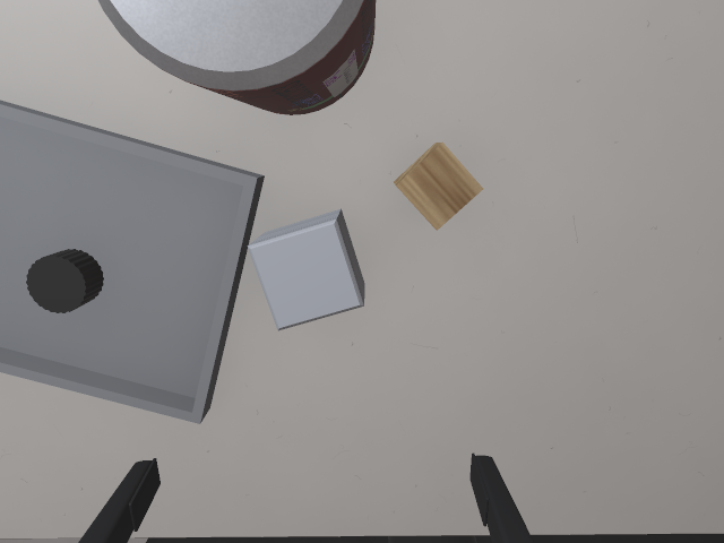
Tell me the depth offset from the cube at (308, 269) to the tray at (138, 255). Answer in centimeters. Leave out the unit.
3.7
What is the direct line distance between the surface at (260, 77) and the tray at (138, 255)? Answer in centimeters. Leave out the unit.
15.2
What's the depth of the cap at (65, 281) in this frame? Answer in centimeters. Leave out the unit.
23.7
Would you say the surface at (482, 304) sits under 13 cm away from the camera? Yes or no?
no
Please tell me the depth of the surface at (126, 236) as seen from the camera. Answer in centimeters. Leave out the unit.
24.8
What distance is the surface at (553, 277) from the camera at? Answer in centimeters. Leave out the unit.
25.3
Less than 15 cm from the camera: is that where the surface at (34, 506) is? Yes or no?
no
